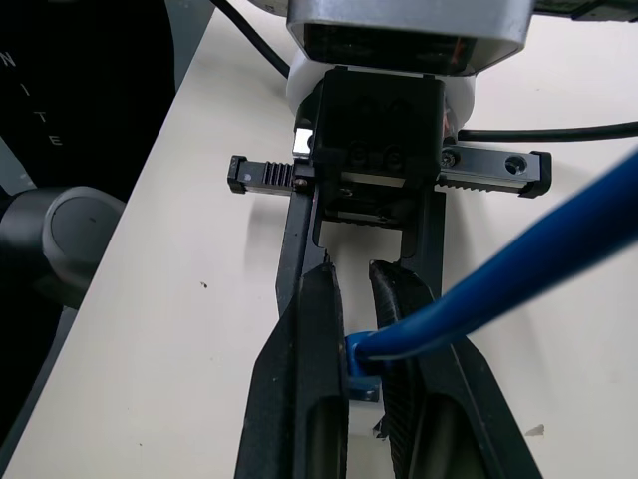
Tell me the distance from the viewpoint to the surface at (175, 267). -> 16.3 cm from the camera.
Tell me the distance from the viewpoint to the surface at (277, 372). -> 6.4 cm from the camera.
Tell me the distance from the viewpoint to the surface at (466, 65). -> 9.0 cm from the camera.
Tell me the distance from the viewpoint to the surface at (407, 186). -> 11.6 cm from the camera.
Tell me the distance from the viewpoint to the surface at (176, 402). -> 13.6 cm from the camera.
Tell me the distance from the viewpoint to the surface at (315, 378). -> 6.1 cm from the camera.
